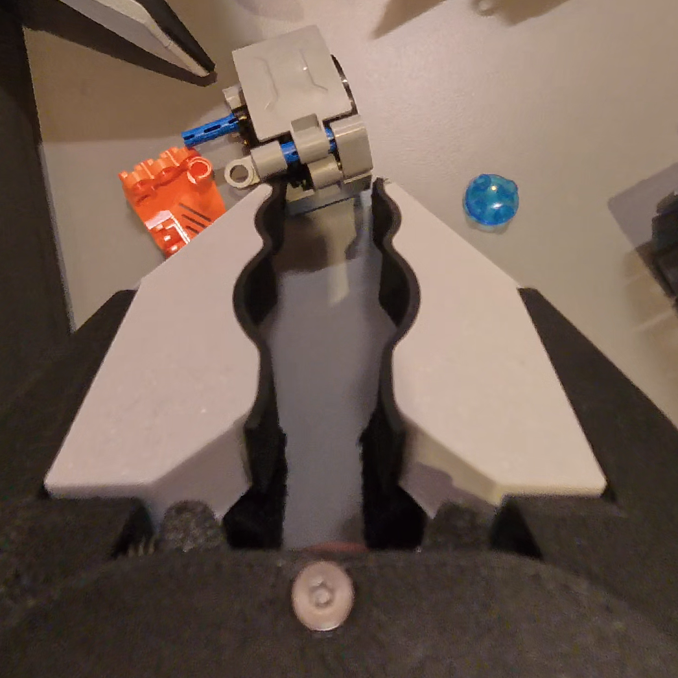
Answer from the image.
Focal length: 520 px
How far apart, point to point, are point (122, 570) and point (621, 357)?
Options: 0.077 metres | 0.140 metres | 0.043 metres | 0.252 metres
0.140 metres
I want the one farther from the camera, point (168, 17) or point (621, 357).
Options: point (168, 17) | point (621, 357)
point (621, 357)
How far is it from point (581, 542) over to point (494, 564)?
0.013 metres.
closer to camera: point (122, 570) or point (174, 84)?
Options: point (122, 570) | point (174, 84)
point (122, 570)
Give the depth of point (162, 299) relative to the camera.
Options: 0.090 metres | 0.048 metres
0.090 metres
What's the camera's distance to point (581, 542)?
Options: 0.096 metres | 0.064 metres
0.064 metres
